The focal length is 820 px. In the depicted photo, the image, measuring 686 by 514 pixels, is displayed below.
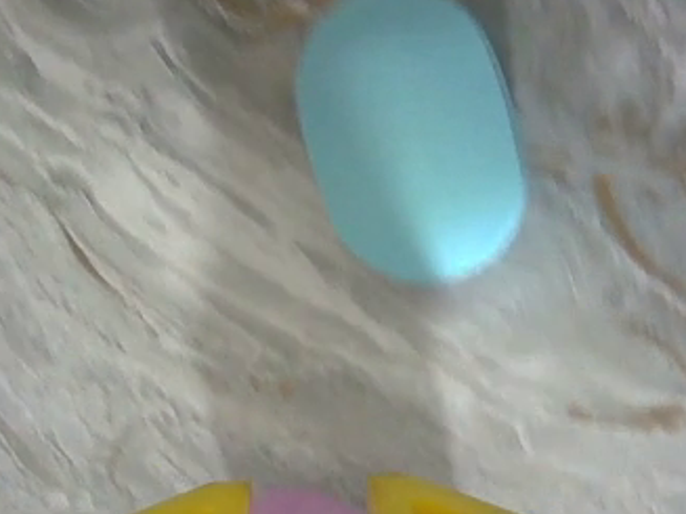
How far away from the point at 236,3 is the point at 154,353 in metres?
0.091

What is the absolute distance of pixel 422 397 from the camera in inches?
7.49

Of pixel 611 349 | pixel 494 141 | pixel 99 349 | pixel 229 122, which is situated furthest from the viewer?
pixel 99 349

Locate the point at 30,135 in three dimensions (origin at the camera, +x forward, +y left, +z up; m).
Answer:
(0.215, 0.084, 0.033)

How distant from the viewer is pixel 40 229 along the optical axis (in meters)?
0.218

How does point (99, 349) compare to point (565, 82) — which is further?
point (99, 349)

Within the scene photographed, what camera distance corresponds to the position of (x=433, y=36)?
0.153 m

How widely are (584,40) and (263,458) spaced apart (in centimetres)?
12.3

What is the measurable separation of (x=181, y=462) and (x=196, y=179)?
0.241 ft

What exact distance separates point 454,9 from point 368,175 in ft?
0.116

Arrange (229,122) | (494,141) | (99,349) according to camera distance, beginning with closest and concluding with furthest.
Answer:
(494,141) → (229,122) → (99,349)

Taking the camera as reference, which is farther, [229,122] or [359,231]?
[229,122]

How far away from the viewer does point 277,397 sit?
20.2cm

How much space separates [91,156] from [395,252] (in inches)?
3.68

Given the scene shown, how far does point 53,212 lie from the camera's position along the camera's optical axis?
0.709 feet

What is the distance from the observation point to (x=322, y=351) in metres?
0.197

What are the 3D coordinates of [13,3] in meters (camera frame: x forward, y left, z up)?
(0.212, 0.089, 0.068)

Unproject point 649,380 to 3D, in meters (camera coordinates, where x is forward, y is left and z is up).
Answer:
(0.174, -0.063, -0.025)

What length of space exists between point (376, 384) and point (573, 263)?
53mm

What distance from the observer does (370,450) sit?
0.196 m

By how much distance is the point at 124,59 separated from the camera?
20.3cm

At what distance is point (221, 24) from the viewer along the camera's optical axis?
0.194 metres

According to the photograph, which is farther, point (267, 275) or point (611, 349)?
point (267, 275)
